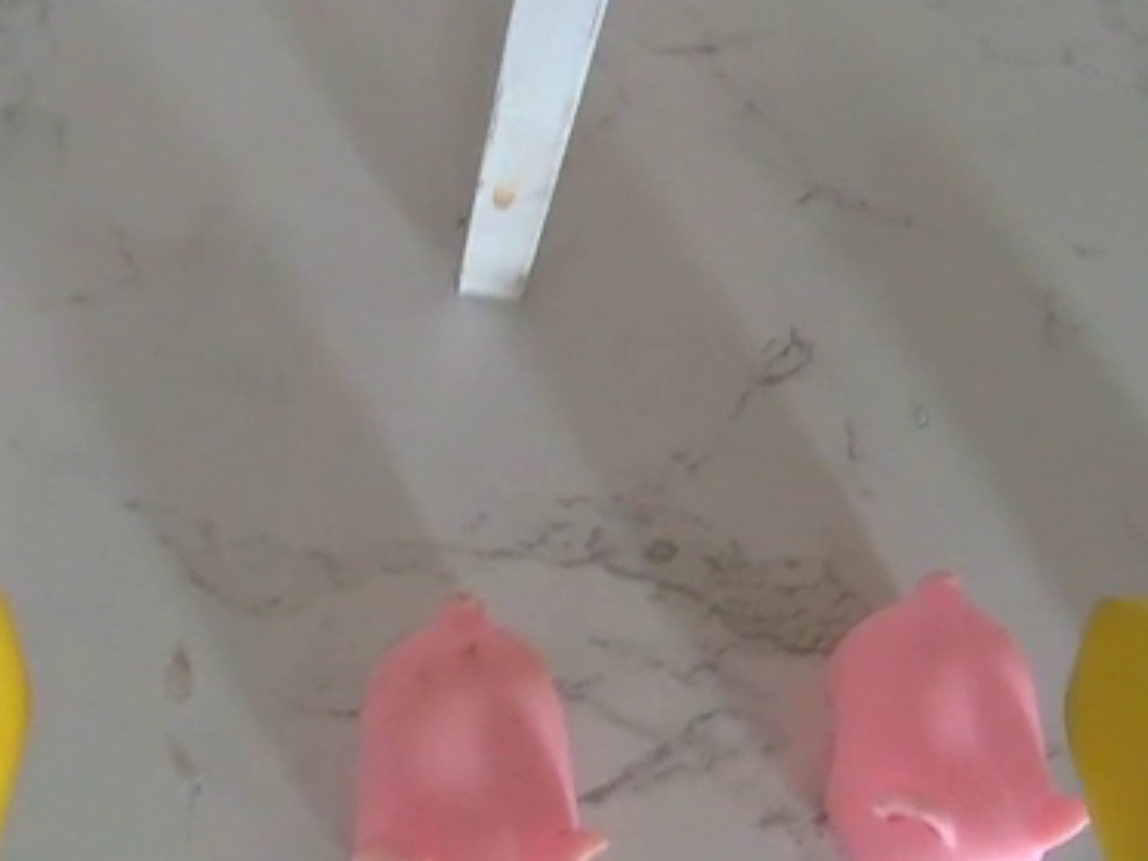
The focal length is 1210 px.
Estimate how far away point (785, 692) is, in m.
0.194
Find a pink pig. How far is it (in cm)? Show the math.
Pixel: (948, 813)
Edge pixels: (829, 808), (1037, 723)
Apparent size = sqrt((1037 - 829)^2 + (808 - 723)^2) = 225 px
Actual size: about 3.3 cm
Depth = focal length * actual size / apparent size = 1210 * 3.3 / 225 = 17.7 cm
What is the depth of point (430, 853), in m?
0.152
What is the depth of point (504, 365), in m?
0.213
